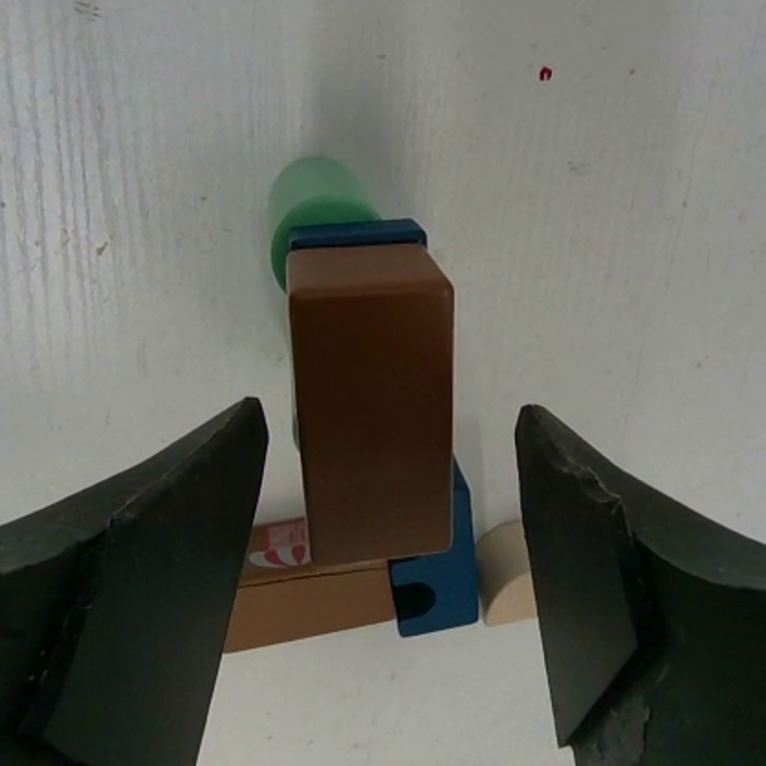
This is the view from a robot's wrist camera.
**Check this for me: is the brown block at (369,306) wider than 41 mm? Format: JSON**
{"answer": false}

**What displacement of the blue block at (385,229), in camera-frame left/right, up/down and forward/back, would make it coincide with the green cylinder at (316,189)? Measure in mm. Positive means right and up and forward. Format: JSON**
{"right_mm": -18, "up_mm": 12, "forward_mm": 18}

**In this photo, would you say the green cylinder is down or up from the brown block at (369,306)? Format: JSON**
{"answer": "up"}

